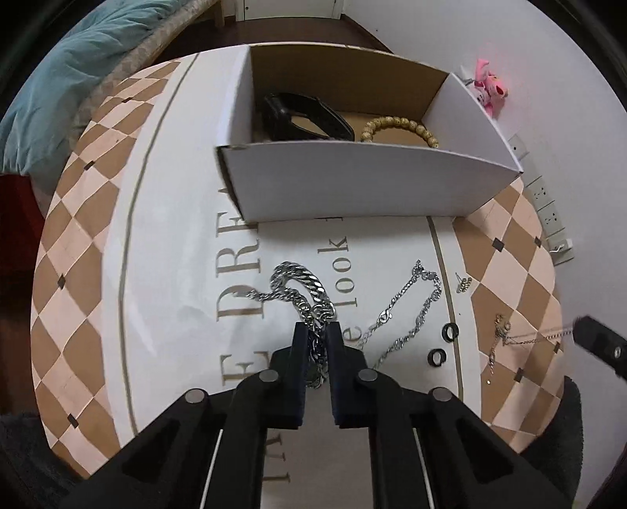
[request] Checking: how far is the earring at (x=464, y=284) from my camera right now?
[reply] 15.5 centimeters
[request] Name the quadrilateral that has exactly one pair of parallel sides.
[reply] A trapezoid (trapezium)
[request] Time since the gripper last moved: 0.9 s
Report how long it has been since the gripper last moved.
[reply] 0.9 s
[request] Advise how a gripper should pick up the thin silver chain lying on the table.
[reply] Pinch gently and lift slowly to avoid tangling.
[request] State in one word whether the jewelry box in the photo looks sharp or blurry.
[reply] Sharp
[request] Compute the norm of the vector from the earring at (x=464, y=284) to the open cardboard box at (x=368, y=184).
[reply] 10.7 centimeters
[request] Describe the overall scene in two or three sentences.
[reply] A gripper reaches over a table with a brown and beige diamond-patterned surface, holding a thick silver chain. An open white box containing a black wristband and a beaded bracelet sits at the far side, and small pieces of jewelry lie around on the table. Blue bedding is visible on the left and a pale wall with electrical sockets is on the right.
